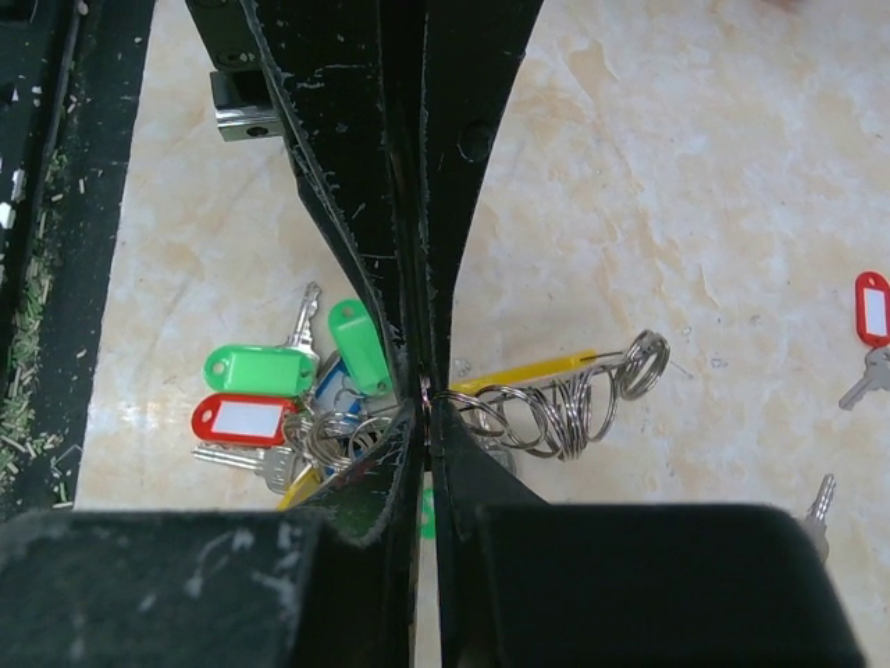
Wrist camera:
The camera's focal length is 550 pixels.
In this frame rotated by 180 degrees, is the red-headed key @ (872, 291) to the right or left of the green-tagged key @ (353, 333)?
left
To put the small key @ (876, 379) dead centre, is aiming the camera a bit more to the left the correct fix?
no
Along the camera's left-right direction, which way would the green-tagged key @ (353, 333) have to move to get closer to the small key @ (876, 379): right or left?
right
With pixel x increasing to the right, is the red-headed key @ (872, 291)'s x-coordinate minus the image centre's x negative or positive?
positive
